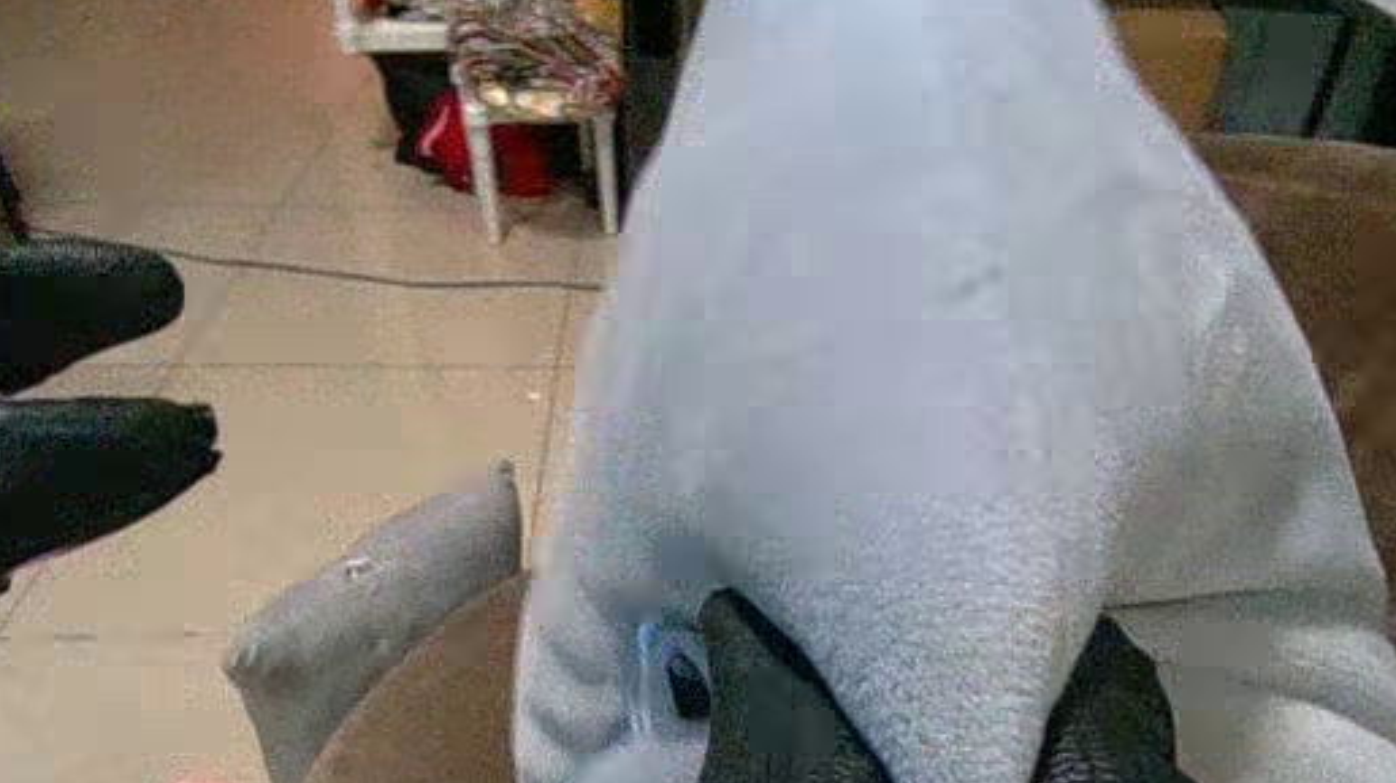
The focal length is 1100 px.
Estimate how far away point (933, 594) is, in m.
0.066
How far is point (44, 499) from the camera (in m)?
0.182
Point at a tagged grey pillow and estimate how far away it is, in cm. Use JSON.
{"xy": [302, 665], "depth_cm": 71.1}
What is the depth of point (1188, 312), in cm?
10.4
